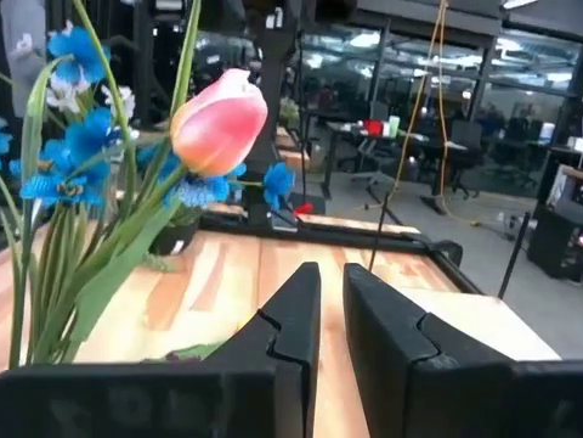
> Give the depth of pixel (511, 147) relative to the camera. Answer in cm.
483.0 cm
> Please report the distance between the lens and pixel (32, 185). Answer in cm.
18.4 cm
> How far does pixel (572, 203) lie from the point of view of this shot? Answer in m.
3.208 m
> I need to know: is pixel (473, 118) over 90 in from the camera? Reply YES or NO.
YES
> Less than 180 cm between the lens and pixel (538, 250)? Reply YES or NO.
NO
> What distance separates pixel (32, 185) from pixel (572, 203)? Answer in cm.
391.4 cm
